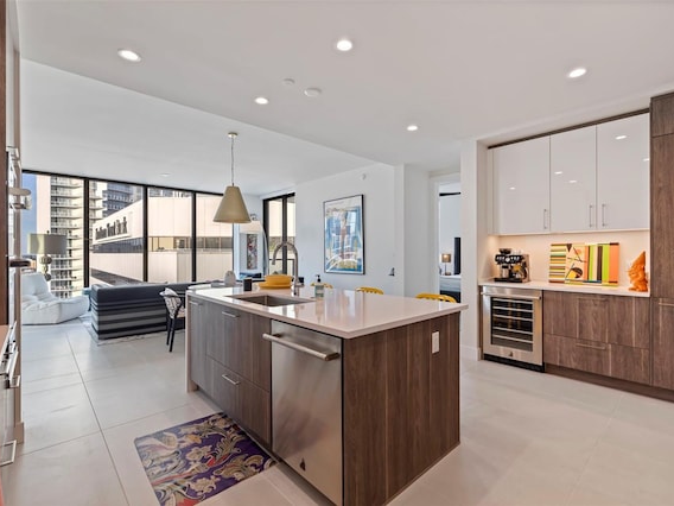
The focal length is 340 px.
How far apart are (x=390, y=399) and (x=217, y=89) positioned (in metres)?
2.65

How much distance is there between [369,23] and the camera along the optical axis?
202 cm

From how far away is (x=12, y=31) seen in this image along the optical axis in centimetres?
201

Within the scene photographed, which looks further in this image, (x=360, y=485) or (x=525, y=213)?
(x=525, y=213)

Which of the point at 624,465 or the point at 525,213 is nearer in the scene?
the point at 624,465

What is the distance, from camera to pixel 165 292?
460 cm

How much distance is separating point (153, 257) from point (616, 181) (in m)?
8.07

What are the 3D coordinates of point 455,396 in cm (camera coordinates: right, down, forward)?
(74, 89, 215)

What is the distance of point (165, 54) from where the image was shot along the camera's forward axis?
7.55ft

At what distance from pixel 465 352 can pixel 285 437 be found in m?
2.77

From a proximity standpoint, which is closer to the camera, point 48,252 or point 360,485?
point 360,485

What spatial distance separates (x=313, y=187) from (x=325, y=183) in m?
0.34

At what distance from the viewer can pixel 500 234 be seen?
13.4ft

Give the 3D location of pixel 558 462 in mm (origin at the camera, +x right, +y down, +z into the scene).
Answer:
(1302, 1232, 2024)

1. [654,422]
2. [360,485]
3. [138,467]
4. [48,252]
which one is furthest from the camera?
[48,252]

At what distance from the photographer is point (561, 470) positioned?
1948 millimetres

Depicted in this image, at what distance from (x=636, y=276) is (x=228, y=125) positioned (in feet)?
14.7

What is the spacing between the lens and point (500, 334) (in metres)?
3.81

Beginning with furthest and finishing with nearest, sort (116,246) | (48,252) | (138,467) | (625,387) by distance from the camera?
(116,246), (48,252), (625,387), (138,467)

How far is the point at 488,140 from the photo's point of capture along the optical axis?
13.0ft

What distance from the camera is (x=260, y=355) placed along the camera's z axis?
2.08 meters

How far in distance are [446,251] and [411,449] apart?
24.4 ft

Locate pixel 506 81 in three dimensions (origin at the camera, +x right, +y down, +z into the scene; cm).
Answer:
(133, -134, 270)
